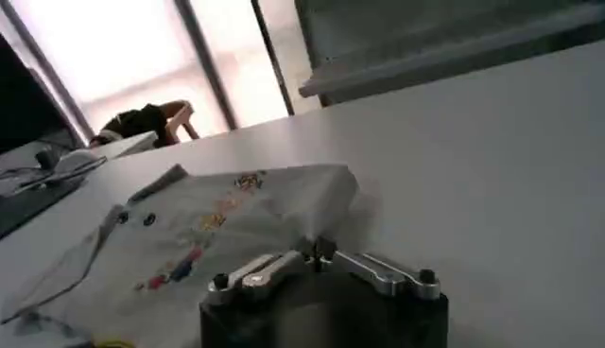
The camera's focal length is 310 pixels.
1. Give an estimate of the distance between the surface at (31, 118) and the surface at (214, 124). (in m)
about 1.114 meters
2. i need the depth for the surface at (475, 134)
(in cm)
about 32.0 centimeters
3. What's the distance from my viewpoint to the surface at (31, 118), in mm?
about 990 millimeters
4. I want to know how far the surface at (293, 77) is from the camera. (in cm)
about 169.6 centimeters
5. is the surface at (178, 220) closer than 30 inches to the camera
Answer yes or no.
yes
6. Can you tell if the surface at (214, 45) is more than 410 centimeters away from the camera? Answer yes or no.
no
